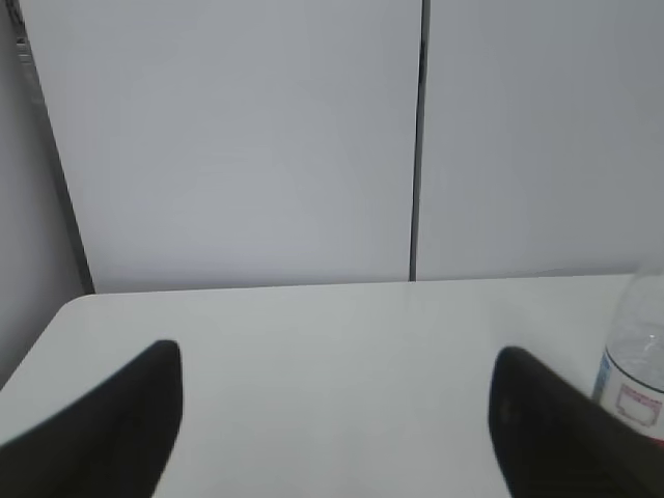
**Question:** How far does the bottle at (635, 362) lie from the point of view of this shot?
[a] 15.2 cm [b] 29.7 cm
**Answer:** [b] 29.7 cm

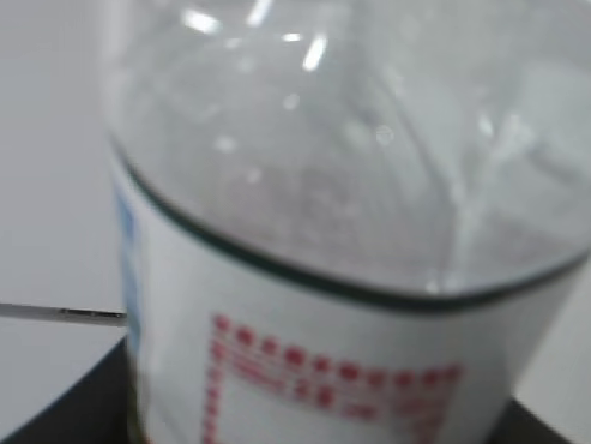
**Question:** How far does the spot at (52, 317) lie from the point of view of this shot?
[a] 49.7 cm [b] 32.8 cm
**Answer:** [b] 32.8 cm

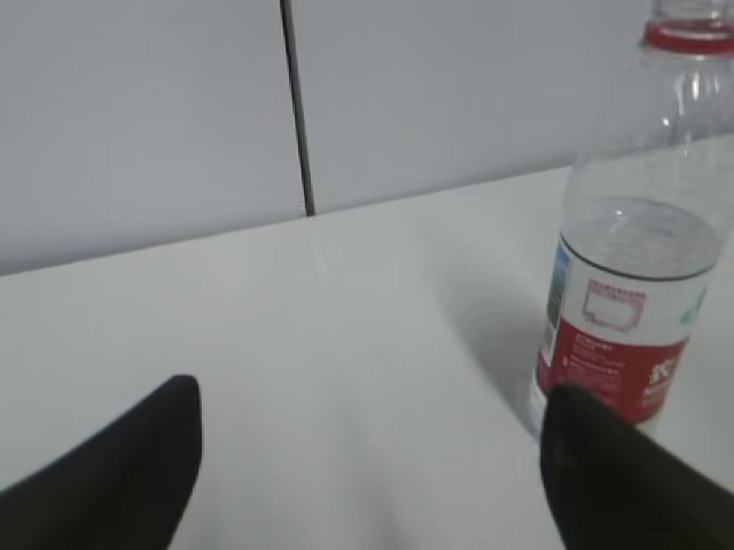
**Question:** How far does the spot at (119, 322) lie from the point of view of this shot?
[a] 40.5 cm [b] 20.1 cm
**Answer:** [a] 40.5 cm

